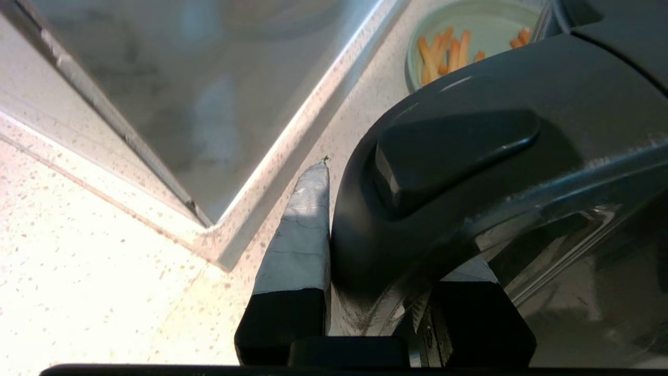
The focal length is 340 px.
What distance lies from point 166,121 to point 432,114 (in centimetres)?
11.1

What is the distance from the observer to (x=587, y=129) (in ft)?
0.23

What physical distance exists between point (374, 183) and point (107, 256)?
0.26 m

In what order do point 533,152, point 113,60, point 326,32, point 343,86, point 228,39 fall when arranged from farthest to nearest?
point 343,86 > point 326,32 > point 228,39 > point 113,60 > point 533,152

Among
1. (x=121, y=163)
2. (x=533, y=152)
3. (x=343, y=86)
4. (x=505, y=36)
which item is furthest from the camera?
(x=505, y=36)

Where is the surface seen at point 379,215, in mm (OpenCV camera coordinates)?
(11, 5, 87)

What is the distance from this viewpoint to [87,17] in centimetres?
9.4

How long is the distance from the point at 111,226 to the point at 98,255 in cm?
2.4

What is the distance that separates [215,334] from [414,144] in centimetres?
22.7

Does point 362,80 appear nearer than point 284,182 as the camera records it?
No

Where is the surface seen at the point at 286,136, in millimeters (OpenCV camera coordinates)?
(-40, -47, 270)

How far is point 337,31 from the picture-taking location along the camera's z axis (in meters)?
0.29

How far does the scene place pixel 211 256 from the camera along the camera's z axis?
23.2cm

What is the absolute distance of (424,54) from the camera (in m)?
0.35

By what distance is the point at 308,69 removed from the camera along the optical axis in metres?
0.26

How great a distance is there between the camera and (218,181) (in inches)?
8.24

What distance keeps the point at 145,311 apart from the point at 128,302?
15 mm

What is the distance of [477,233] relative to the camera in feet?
0.24

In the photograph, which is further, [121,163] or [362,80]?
[362,80]

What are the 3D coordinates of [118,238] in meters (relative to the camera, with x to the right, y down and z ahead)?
(-0.175, 0.035, 0.269)

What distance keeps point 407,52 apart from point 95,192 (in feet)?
1.03

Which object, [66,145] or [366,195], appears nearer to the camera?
[366,195]

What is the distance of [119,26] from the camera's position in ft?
0.34
